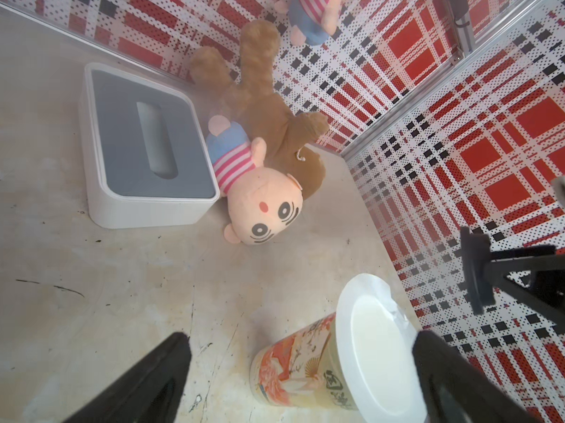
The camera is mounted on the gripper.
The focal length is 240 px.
Operator: How far back from the lens is the point at (286, 318) in cm? Just the number.
Robot: 37.2
Operator: i need the depth for the point at (248, 79)
Answer in cm. Just the number.
Robot: 38.0
Operator: The point at (286, 318) and the point at (422, 121): distance in cm? Just the number.
Robot: 73.2
Operator: Judge whether the point at (422, 121) lies more than 40 centimetres away from the camera.
Robot: yes
Operator: Is the point at (262, 129) located more distant from the camera compared to the point at (99, 90)?
Robot: yes
Operator: Which has the lower depth value, the point at (190, 318) or the point at (280, 175)?
Robot: point at (190, 318)
